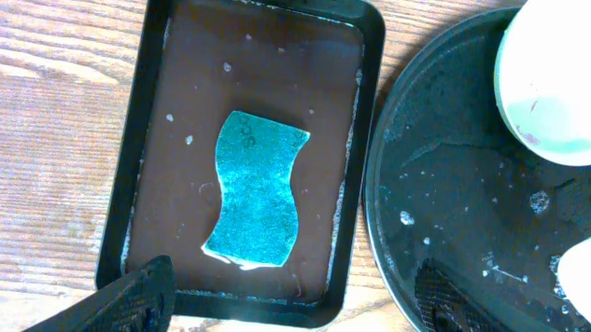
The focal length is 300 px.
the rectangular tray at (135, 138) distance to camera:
23.6 cm
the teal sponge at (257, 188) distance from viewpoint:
26.2 cm
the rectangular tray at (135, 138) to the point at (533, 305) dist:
40.3 cm
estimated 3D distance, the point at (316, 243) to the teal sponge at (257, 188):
7.3 cm
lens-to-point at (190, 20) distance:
25.8 cm
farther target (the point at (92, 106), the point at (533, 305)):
the point at (533, 305)
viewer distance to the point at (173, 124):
25.5 cm
